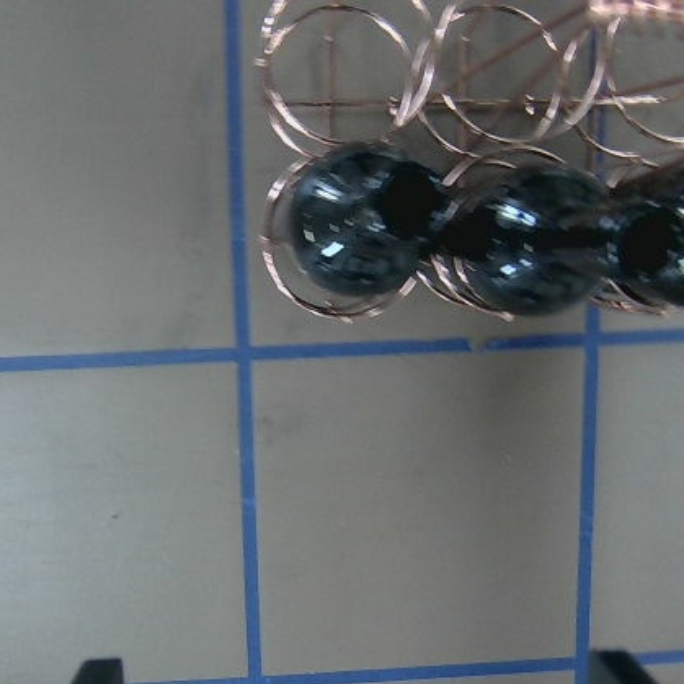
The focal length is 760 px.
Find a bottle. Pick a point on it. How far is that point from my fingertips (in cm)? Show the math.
Where the fingertips would meet: at (349, 665), depth ≈ 16.0 cm
Bottle: at (368, 208), depth ≈ 32.4 cm
Forward = object depth - fingertip depth = 32.4 - 16.0 = 16.4 cm
Right of the fingertips ≈ 2.0 cm
Down from the fingertips ≈ -13.6 cm
Straight-line distance = sqrt(forward^2 + right^2 + down^2) = sqrt(16.4^2 + 2.0^2 + (-13.6)^2) = 21.4 cm
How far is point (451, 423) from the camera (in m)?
0.523
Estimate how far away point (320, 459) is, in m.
0.523
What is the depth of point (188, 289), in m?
0.502
